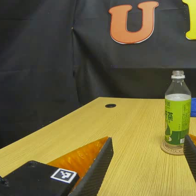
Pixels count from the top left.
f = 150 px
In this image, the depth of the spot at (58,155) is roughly 0.33 metres.
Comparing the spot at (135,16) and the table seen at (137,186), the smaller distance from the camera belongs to the table seen at (137,186).
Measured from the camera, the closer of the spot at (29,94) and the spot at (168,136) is the spot at (168,136).
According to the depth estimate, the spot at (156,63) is 0.64 metres from the camera.
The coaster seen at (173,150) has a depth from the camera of 0.28 metres.
